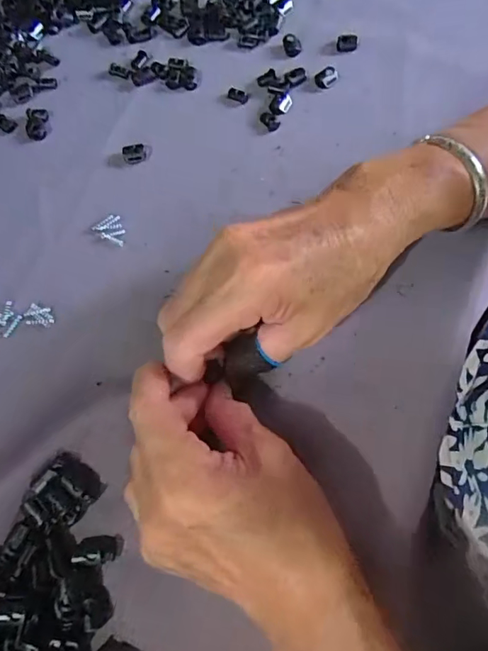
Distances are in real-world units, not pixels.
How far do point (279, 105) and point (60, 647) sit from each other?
338 mm

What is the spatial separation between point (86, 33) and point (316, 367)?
30.5 cm

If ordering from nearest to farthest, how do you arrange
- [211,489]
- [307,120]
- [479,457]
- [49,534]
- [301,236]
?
[211,489] < [301,236] < [49,534] < [479,457] < [307,120]

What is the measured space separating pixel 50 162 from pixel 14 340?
4.93 inches

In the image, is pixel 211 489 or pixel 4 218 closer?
pixel 211 489

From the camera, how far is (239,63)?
1.168 ft

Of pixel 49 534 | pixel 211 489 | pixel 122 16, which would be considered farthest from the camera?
pixel 122 16

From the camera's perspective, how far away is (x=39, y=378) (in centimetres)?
28.0

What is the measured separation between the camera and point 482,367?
33.9cm

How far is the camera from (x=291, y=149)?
0.330 meters

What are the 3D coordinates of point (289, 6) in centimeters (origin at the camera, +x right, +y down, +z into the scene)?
(3.5, -24.2, 36.9)

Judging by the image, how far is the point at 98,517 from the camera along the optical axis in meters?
0.256

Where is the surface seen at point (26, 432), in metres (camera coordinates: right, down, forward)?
(-0.118, 0.058, 0.268)

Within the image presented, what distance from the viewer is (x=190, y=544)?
19.4 centimetres

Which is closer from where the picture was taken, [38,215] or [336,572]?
[336,572]

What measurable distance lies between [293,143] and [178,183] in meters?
0.083

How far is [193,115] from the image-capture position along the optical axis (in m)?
0.342

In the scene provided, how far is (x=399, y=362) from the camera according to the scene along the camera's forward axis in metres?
0.295

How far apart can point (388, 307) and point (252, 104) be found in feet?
0.567

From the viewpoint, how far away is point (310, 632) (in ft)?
0.635

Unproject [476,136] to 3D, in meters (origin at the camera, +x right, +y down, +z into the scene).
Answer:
(0.126, -0.102, 0.262)

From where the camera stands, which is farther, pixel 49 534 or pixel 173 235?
pixel 173 235

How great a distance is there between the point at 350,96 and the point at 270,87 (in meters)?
0.056
